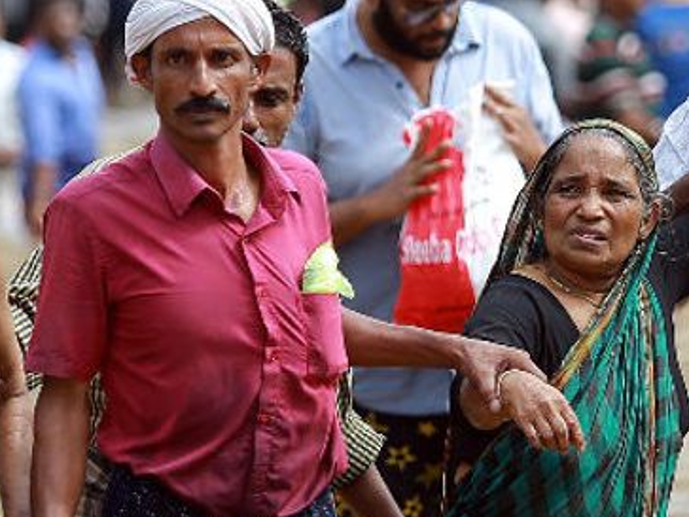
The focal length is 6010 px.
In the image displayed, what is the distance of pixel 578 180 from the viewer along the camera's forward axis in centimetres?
1256

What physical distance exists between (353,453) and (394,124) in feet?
11.9

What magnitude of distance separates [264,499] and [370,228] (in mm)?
4639

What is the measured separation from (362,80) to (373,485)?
12.0ft

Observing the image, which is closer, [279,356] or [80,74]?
[279,356]

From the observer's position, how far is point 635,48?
84.5 feet

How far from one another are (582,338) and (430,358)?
41 centimetres

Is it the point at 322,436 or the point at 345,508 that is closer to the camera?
the point at 322,436

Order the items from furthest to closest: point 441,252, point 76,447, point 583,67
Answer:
point 583,67 → point 441,252 → point 76,447

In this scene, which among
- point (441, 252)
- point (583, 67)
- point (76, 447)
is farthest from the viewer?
point (583, 67)

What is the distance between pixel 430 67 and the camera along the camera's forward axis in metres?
16.5

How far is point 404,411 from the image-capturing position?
16.6 metres

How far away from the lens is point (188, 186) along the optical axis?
1160 centimetres

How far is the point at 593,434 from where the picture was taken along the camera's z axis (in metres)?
12.3

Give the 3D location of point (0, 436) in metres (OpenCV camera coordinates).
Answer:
(-0.73, 0.38, 12.71)

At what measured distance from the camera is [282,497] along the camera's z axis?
11.8 meters

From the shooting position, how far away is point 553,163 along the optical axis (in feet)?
41.7

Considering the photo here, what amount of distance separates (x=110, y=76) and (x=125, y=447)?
43.0 m

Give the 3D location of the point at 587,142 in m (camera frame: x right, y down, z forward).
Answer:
(0.51, -0.24, 12.63)

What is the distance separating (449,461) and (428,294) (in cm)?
325

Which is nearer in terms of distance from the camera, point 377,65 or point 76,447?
point 76,447

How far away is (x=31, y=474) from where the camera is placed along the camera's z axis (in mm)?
11822

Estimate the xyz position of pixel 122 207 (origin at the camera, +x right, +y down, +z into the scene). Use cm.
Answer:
(-43, -10, 1154)
